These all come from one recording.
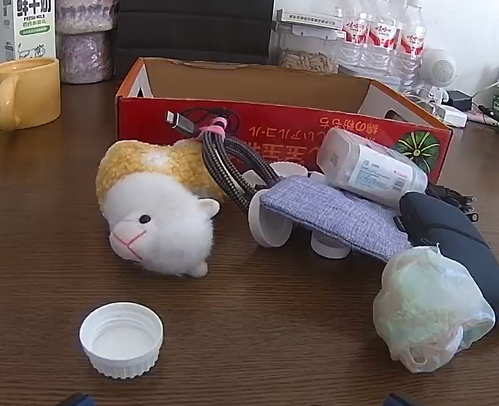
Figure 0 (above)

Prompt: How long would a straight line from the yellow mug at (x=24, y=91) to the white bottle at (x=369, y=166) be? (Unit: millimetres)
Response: Around 397 mm.

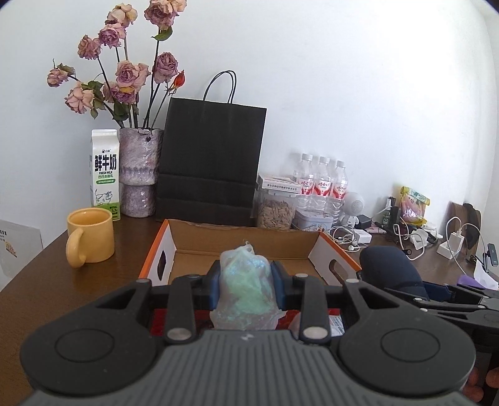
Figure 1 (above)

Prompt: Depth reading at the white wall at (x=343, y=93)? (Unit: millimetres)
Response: Close to 660 mm.

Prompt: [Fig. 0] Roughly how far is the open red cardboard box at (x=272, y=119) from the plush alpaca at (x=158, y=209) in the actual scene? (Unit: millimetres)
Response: That's roughly 177 mm.

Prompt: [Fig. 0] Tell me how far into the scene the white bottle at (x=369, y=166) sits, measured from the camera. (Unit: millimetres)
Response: 360 mm from the camera.

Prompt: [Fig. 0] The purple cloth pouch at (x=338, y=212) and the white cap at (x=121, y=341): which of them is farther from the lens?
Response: Looks like the purple cloth pouch.

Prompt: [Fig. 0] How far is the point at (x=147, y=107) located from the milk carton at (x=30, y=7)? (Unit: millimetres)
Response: Around 409 mm, point to point.

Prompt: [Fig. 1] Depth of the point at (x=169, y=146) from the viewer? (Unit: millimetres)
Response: Roughly 548 mm from the viewpoint.

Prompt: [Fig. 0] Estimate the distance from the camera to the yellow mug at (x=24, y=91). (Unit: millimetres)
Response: That's 481 mm.

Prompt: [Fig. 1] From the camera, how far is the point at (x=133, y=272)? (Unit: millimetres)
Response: Roughly 357 mm from the viewpoint.

